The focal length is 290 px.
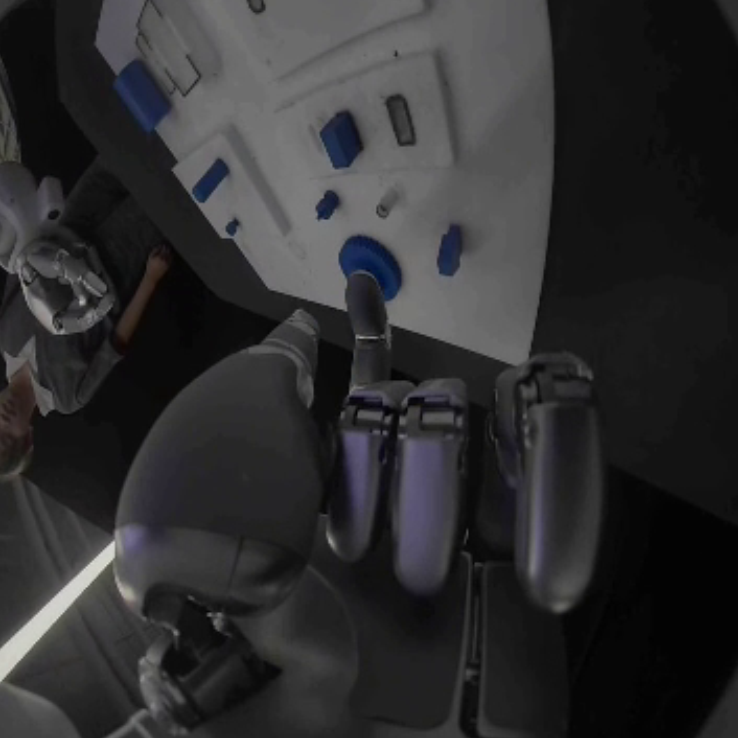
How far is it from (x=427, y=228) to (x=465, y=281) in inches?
1.76

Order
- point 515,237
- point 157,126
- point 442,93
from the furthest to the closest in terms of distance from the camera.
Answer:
point 157,126, point 515,237, point 442,93

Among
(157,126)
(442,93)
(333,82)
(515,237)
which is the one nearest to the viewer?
(442,93)

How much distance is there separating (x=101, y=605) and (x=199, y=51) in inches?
91.92

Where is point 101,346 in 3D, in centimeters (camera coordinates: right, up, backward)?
(-80.8, 4.9, -60.9)

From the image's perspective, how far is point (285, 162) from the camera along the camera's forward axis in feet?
0.660

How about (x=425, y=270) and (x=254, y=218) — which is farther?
(x=254, y=218)

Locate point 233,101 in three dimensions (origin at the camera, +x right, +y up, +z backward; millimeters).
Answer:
(-101, 171, -167)

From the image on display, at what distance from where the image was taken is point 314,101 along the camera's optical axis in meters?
0.139

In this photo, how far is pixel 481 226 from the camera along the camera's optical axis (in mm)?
165

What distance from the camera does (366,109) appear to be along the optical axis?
13.2cm

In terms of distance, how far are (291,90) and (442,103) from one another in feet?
0.336

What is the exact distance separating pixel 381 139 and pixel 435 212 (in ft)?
0.178

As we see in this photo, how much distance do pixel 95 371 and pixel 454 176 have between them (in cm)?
99.3

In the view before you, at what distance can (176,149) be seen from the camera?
242 mm

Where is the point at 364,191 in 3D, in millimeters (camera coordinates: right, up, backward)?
(-1, 104, -192)

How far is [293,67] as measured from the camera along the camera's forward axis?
125 millimetres

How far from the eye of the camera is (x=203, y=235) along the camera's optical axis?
0.413 metres

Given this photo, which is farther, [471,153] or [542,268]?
[542,268]

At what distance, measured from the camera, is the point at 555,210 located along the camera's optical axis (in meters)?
0.134

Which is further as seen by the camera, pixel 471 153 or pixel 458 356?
pixel 458 356

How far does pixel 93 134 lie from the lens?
299 mm

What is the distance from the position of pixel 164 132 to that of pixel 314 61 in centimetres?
23.9
